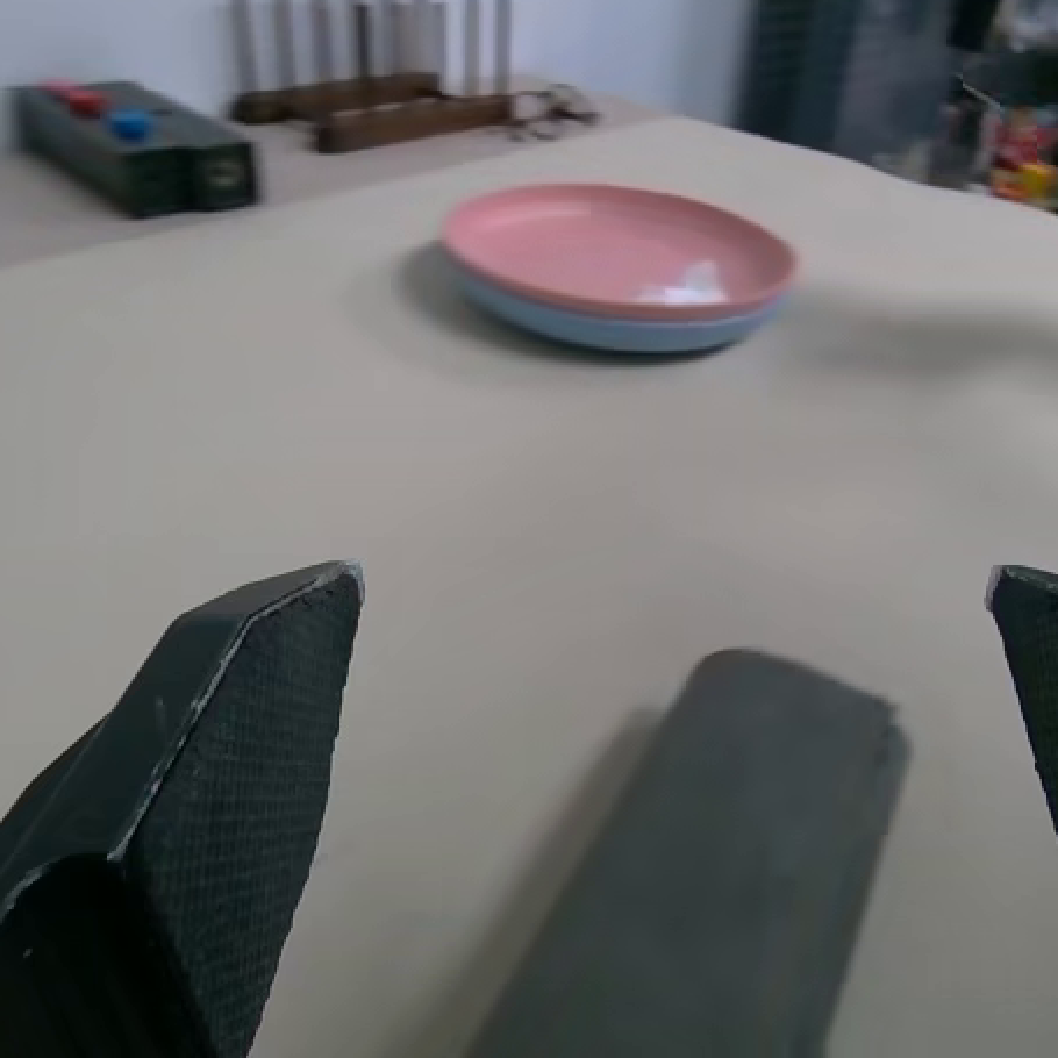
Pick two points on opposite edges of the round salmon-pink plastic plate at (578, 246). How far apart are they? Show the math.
Physical span ≈ 19.2 cm
Edge pixels: (445, 227), (792, 277)
Span in the image = √((792 - 445)² + (277 - 227)²) = 351 px
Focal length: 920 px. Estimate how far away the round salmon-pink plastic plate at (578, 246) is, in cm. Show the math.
Depth = focal length × physical span / span in the image = 920 × 19.2 / 351 = 50.3 cm
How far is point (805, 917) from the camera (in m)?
0.191
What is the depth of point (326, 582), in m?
0.092
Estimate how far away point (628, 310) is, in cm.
41.2
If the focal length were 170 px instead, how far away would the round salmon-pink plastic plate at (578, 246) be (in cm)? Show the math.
Depth = focal length × physical span / span in the image = 170 × 19.2 / 351 = 9.3 cm
